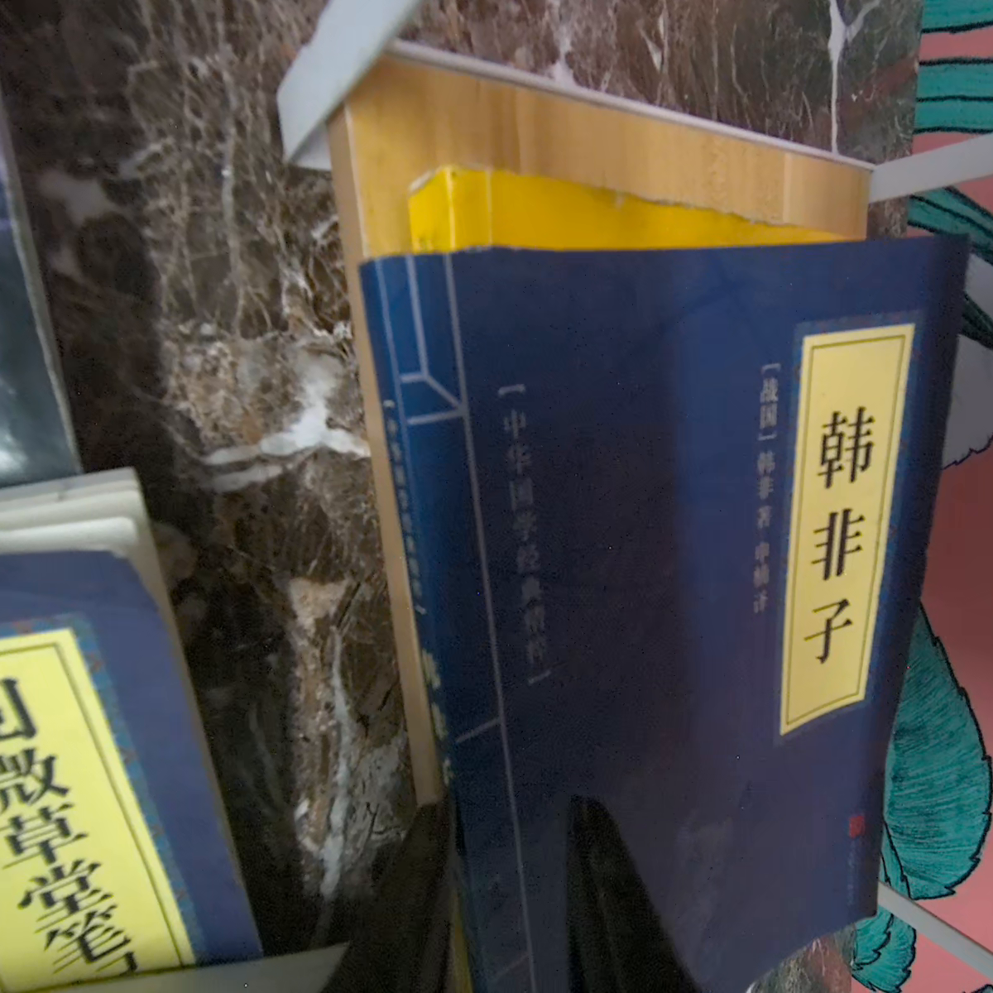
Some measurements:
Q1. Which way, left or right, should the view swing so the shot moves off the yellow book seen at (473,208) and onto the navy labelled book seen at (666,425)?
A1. right

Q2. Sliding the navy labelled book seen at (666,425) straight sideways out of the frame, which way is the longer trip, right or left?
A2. left

